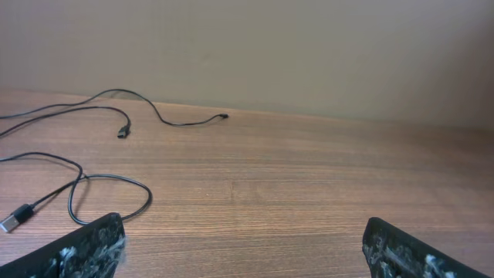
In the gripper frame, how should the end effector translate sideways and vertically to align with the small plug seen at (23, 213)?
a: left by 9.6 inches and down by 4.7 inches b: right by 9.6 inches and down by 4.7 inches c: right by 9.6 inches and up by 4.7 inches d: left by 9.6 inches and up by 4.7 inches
a: left by 9.6 inches and down by 4.7 inches
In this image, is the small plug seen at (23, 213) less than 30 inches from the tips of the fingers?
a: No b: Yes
b: Yes
